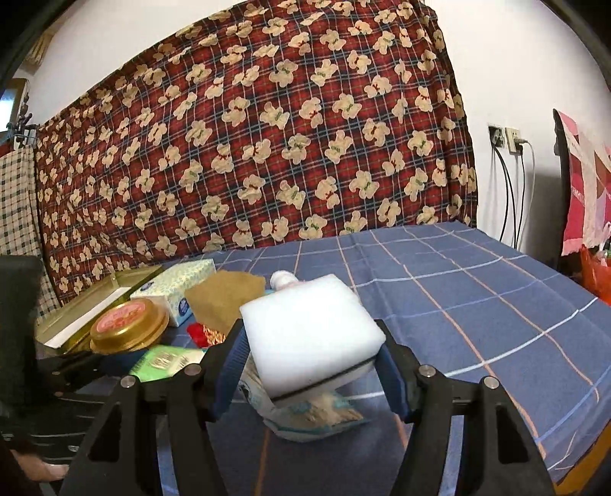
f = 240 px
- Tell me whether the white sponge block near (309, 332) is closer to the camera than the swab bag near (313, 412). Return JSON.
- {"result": true}
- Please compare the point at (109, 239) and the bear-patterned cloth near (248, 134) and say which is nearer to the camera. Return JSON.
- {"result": "bear-patterned cloth near (248, 134)"}
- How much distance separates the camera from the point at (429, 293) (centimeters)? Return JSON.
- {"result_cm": 26.6}
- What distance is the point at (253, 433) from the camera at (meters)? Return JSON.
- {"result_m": 0.129}
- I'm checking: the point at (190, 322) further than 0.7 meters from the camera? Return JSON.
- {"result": false}
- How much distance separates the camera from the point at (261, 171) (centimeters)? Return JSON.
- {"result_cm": 53.2}
